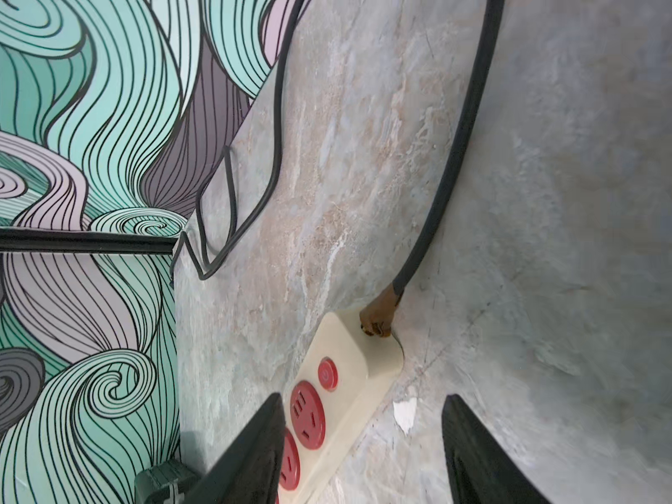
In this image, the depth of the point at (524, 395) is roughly 112 millimeters.
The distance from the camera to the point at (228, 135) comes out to 431 millimeters.
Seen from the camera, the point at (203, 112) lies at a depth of 392 millimeters.
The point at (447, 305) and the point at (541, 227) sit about 54 millimeters from each other.
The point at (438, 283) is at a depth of 144 millimeters.
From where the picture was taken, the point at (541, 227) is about 109 millimeters away.
